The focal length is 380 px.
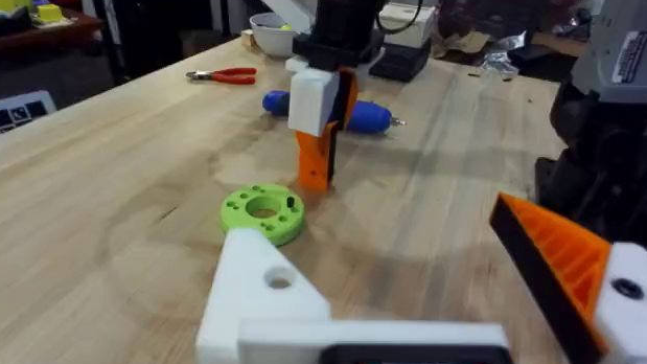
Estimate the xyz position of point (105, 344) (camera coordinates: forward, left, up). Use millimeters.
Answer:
(290, 167, -125)

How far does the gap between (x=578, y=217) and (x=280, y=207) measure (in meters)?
0.329

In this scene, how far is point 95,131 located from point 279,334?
55.6cm

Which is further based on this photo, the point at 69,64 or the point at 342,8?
the point at 69,64

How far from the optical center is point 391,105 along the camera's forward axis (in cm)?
68.8

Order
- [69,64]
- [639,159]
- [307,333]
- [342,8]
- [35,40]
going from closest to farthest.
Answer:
1. [307,333]
2. [342,8]
3. [639,159]
4. [35,40]
5. [69,64]

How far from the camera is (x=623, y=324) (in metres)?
0.123

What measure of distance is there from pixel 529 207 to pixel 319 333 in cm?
13.0

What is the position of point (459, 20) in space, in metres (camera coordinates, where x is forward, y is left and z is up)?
(1.509, -0.535, 0.636)

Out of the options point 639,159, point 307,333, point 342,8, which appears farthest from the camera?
point 639,159

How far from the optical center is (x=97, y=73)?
9.502ft

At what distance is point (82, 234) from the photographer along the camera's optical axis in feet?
1.248

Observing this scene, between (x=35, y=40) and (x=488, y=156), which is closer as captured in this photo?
(x=488, y=156)

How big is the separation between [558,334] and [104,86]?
3.124 metres

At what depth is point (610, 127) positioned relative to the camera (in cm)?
36.3

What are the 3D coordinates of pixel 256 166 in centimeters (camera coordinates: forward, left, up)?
(49.8, 8.8, 2.0)

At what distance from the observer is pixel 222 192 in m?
0.451

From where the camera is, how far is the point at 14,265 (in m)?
0.345

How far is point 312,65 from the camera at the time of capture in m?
0.354

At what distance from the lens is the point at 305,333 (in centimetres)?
10.0

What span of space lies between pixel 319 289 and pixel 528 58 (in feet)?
3.889

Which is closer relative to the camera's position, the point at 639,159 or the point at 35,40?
the point at 639,159

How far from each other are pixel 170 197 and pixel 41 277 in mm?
143
